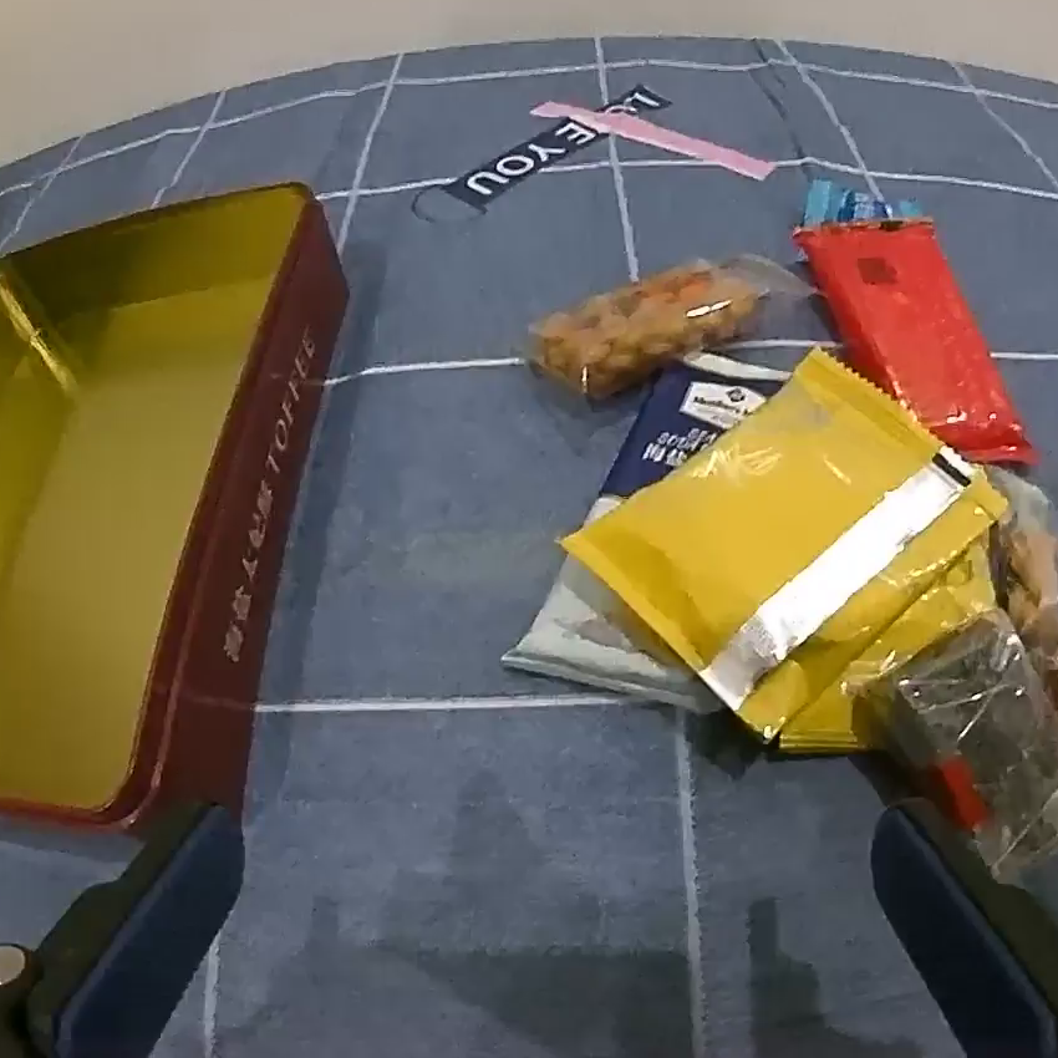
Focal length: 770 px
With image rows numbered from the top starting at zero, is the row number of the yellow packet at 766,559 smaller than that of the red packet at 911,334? no
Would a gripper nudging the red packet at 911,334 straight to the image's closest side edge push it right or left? right
